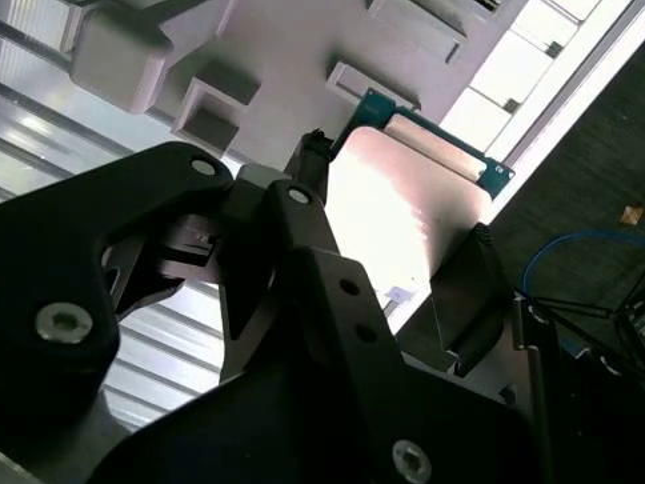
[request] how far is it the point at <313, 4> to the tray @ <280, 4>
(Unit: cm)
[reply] 1.9 centimeters
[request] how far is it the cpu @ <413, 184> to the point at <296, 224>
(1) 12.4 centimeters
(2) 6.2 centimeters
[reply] (2)
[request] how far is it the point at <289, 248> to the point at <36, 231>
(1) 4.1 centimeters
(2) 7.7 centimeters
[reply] (1)
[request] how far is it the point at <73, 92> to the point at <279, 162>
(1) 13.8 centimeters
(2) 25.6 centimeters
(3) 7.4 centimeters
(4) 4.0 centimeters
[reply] (1)
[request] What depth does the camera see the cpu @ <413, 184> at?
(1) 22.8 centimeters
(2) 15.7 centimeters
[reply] (2)
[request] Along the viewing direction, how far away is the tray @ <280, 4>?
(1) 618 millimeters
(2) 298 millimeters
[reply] (2)
